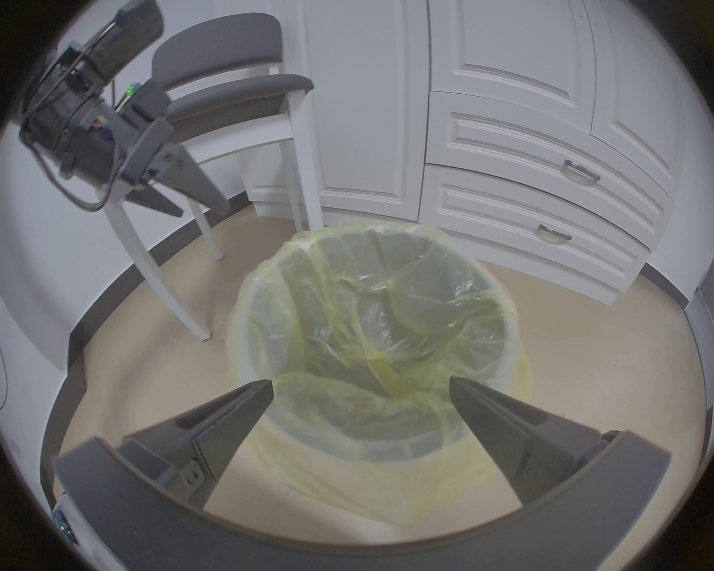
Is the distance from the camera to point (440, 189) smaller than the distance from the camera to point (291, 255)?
No.
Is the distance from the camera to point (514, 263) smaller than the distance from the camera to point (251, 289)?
No.
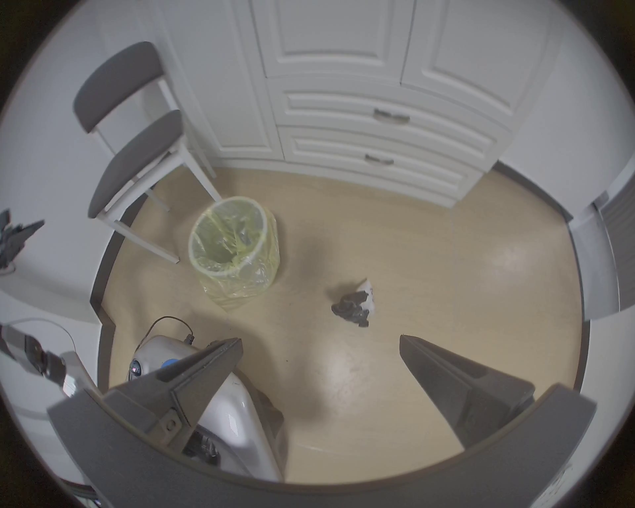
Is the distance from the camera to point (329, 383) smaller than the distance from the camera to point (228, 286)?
No.
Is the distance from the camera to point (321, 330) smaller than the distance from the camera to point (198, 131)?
Yes.
